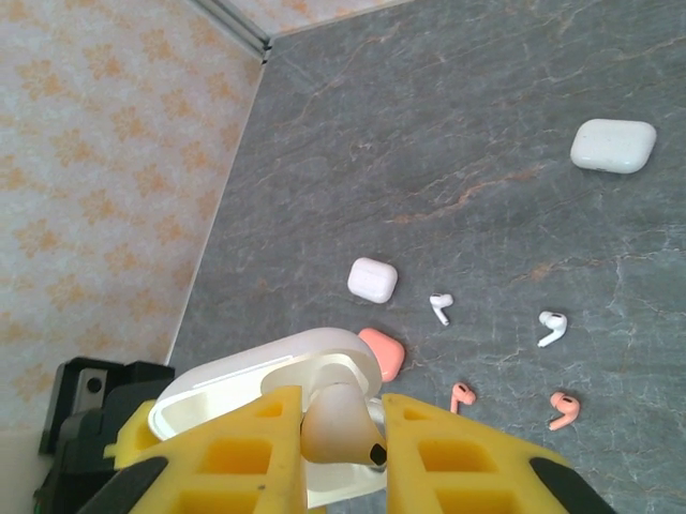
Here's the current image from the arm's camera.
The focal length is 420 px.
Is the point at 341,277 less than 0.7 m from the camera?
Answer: yes
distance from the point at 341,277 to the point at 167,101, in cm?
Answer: About 47.1 cm apart.
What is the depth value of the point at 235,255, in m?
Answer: Roughly 0.669 m.
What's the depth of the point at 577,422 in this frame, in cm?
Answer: Close to 33.3 cm.
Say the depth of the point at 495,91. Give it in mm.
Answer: It's about 456 mm away.
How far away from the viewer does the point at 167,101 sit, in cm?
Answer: Roughly 72.5 cm from the viewpoint.
